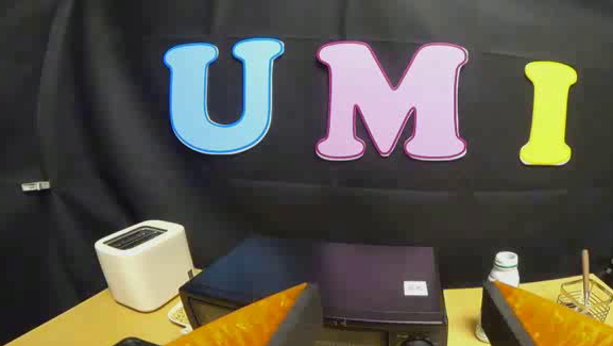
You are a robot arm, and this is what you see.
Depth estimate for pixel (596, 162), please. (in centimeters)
72.6 cm or so.
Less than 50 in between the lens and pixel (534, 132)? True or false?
true
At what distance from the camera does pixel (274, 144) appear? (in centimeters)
Estimated at 84.4 cm.
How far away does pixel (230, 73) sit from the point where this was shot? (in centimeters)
Somewhere near 83.0 cm.
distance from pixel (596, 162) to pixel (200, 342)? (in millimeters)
approx 1048 mm
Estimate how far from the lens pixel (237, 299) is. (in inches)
15.6 in or so.
